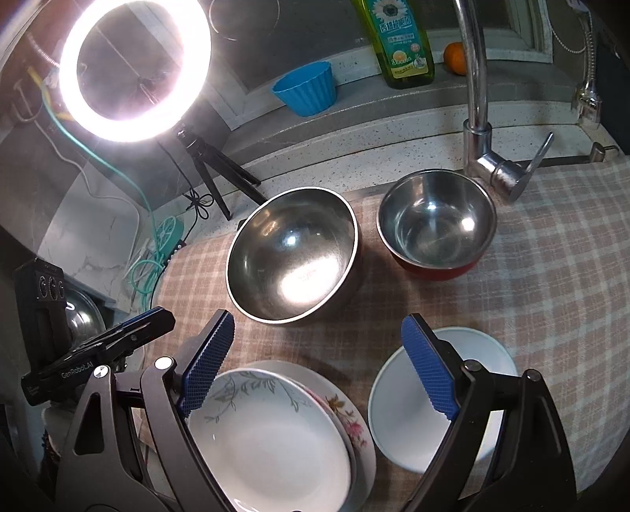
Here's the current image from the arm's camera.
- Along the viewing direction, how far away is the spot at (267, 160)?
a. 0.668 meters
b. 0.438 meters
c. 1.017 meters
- b
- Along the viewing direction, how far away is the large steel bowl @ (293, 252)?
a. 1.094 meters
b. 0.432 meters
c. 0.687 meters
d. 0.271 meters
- d
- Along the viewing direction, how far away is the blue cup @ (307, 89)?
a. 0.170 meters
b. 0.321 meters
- b
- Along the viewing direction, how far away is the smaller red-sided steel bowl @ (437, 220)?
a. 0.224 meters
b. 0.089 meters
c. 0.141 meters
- a
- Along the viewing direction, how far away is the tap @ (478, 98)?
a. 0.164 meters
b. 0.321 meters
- a
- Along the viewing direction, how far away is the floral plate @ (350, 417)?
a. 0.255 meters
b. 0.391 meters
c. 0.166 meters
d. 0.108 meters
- c
